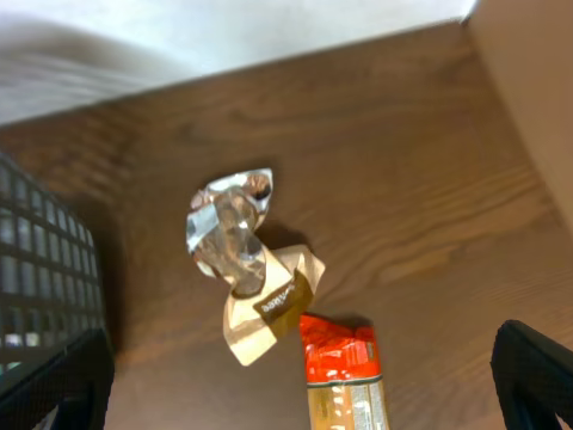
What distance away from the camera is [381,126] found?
1.772 feet

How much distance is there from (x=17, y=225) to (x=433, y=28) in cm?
59.8

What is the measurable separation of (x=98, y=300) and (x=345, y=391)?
0.932 feet

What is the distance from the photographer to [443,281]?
1.567ft

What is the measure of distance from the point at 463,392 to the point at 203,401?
0.993 feet

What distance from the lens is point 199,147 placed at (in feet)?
1.757

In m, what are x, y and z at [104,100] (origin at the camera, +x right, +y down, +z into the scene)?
(-0.254, -0.160, 0.558)

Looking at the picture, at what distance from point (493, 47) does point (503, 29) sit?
31 millimetres

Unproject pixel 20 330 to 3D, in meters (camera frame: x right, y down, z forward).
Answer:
(-0.179, 0.078, 0.274)

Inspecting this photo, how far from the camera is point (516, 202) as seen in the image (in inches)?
19.87

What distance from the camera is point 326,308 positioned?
472mm

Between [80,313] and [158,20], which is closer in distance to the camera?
[80,313]

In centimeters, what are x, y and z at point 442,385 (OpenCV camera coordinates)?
(18.4, 20.1, 44.4)

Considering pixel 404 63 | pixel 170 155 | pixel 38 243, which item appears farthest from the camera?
pixel 404 63

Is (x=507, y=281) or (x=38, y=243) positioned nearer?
(x=38, y=243)

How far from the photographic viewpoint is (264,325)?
0.430 metres

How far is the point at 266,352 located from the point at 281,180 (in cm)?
21.7

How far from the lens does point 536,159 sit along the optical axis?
0.519m

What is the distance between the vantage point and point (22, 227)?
31.0 cm

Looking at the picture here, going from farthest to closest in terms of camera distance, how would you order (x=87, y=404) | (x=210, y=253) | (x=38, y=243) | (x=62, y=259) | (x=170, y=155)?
(x=170, y=155), (x=210, y=253), (x=62, y=259), (x=38, y=243), (x=87, y=404)

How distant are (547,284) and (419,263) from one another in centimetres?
16.8

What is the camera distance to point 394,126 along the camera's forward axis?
1.770 feet

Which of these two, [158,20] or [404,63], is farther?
[404,63]
